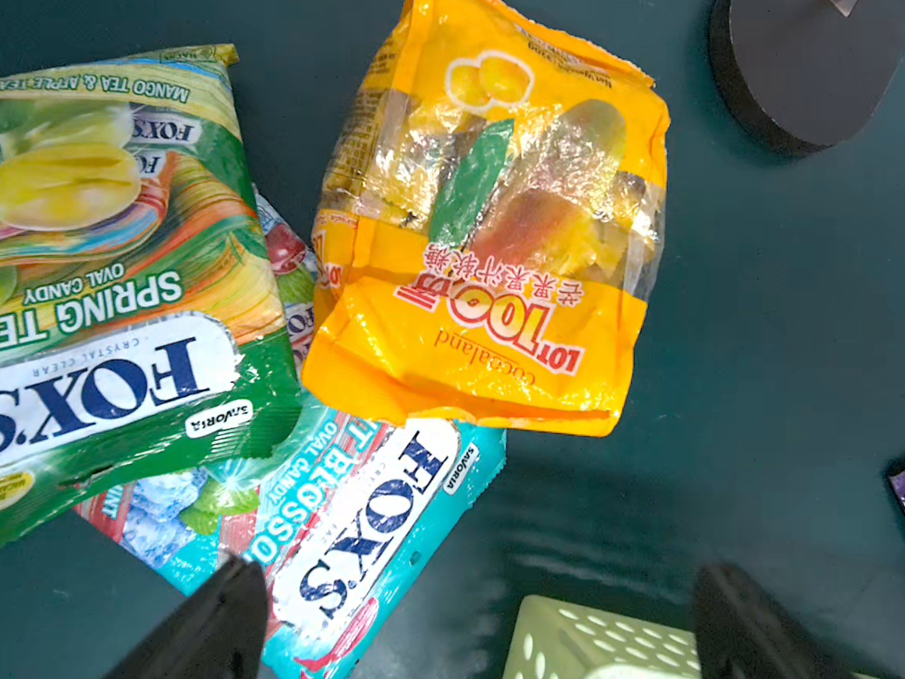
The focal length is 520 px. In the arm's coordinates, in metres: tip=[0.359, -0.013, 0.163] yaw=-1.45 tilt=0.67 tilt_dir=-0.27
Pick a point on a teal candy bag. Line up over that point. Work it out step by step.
Teal candy bag: at (365, 532)
Where the gripper would land: (391, 473)
Error right in the image ≈ -0.010 m
Error up in the image ≈ -0.022 m
Image right, in the arm's axes = (cos(yaw), sin(yaw)) = (cos(-1.45), sin(-1.45)) = (0.121, -0.993)
Image up, in the arm's axes = (-sin(yaw), cos(yaw)) = (0.993, 0.121)
Move = error right × image right + error up × image up = -0.010 × (0.121, -0.993) + (-0.022) × (0.993, 0.121) = (-0.023, 0.007) m
Target = tip + move = (0.359, -0.013) + (-0.023, 0.007) = (0.336, -0.006) m
Distance to move = √((-0.023)² + 0.007²) = 0.024 m
Already lined up (within 0.02 m)? 0.024 ≥ 0.02, so no
